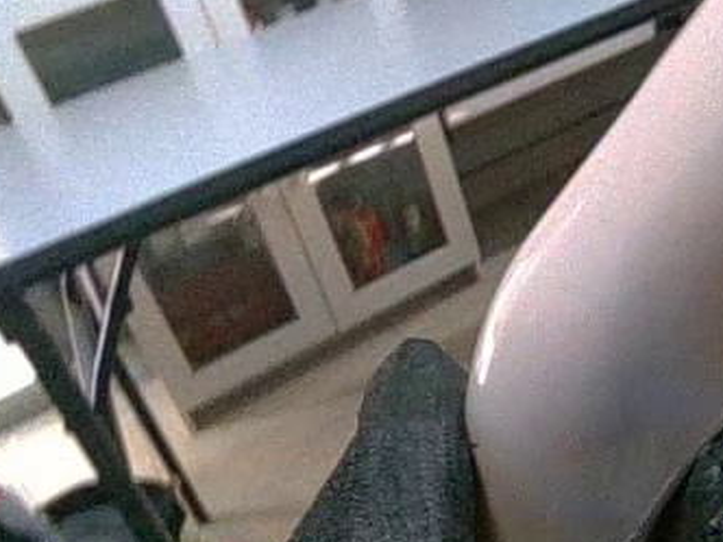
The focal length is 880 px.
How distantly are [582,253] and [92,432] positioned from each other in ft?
2.452

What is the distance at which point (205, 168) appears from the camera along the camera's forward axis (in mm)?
730

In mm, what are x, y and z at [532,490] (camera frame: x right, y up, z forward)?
(15, -19, 74)

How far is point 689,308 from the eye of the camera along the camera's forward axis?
6.3 centimetres

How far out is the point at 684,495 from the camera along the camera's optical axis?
0.070 m

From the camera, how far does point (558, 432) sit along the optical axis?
71 mm

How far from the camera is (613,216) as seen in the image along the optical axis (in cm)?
6.6

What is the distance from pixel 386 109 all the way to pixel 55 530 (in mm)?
692

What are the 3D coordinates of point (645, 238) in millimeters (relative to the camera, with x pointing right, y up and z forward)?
(21, 3, 64)

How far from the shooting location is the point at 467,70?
2.435 feet

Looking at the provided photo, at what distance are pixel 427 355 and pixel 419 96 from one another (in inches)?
26.19

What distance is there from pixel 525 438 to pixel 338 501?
0.017 m

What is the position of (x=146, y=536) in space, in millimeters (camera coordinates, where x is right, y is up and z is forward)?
(-186, -234, 800)

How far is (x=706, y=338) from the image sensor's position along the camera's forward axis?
63 millimetres

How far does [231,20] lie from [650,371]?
150.5 centimetres

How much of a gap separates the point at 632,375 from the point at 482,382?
0.015 m

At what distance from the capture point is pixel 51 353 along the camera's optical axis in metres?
0.737

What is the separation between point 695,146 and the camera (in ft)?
0.202
